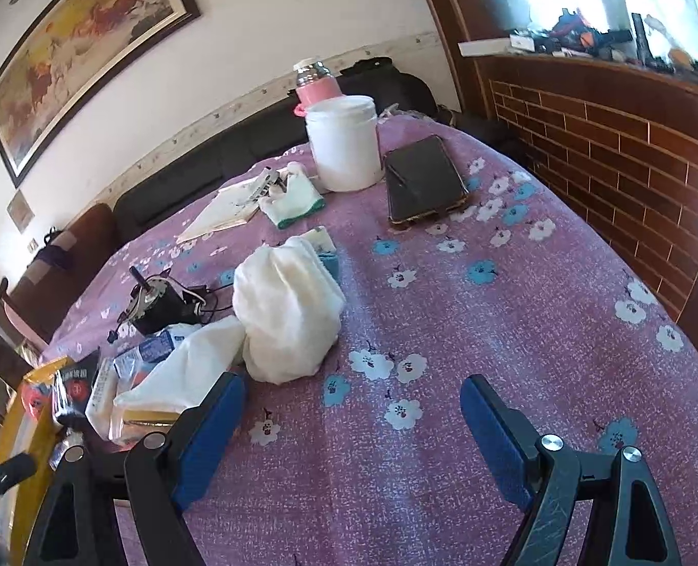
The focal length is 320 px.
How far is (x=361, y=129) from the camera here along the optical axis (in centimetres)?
32.4

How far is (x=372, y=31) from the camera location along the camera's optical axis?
1.27m

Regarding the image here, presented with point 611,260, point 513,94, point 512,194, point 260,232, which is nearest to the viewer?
point 611,260

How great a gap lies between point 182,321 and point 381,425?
0.712 ft

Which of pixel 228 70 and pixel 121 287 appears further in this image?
pixel 228 70

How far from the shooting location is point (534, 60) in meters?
0.62

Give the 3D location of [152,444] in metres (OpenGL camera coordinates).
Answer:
(-0.053, -0.043, -0.064)

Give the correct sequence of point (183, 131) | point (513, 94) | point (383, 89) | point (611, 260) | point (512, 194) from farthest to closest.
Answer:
point (183, 131)
point (383, 89)
point (513, 94)
point (512, 194)
point (611, 260)

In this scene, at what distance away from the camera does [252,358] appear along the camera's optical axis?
192 millimetres

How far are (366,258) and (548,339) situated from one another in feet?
0.53

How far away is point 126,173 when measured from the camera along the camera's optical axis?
151.5cm

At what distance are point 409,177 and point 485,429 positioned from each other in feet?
0.92

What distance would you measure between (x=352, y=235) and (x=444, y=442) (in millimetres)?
210

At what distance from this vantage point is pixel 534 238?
0.19 metres

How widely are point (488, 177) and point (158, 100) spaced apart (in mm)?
1871

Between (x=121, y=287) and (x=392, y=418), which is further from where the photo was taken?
(x=121, y=287)

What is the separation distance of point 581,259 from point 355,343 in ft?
0.51

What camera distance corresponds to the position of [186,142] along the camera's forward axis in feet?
4.90

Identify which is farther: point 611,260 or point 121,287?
point 121,287

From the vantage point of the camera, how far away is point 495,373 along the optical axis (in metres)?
0.15

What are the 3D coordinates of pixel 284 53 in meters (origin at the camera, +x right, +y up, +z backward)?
(-0.340, 1.212, -1.309)

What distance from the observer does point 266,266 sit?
0.19m

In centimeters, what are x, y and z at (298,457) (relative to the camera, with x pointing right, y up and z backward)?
(-2.7, -9.4, -14.9)
